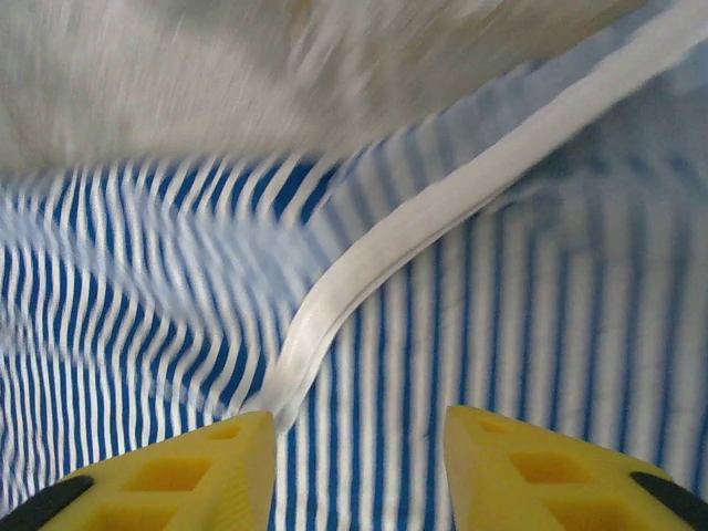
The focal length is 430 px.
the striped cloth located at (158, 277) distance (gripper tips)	14.1 centimeters.
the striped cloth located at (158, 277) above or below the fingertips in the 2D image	Above.
